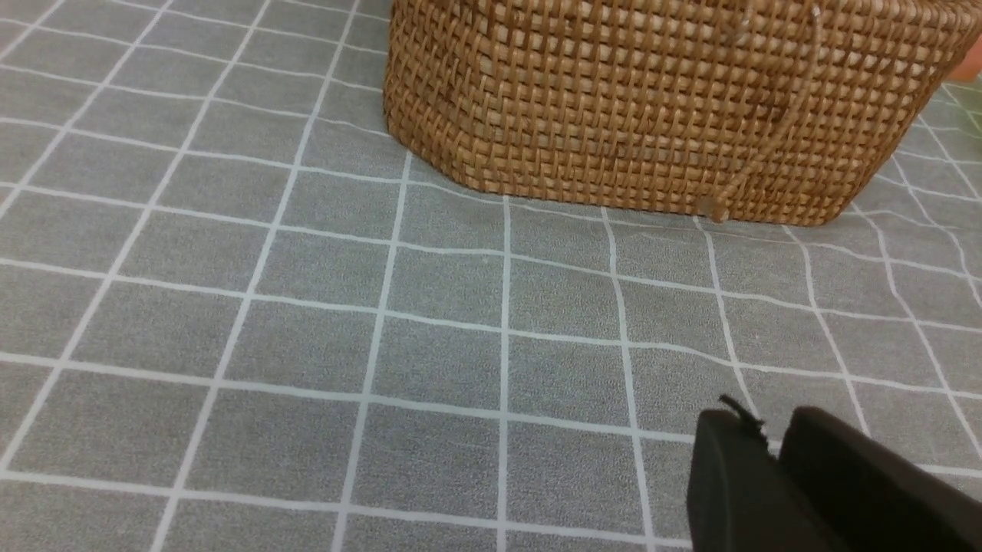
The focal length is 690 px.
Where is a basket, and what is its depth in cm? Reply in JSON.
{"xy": [651, 108], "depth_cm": 30.4}
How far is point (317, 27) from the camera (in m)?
0.412
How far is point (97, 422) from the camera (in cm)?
21.7
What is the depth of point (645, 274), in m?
0.313
